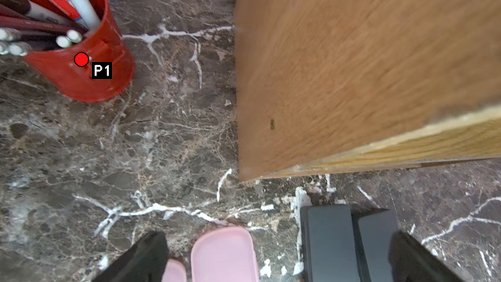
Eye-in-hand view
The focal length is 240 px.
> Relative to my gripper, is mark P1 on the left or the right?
left
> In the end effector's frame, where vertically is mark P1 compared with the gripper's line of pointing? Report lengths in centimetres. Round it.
3 centimetres up
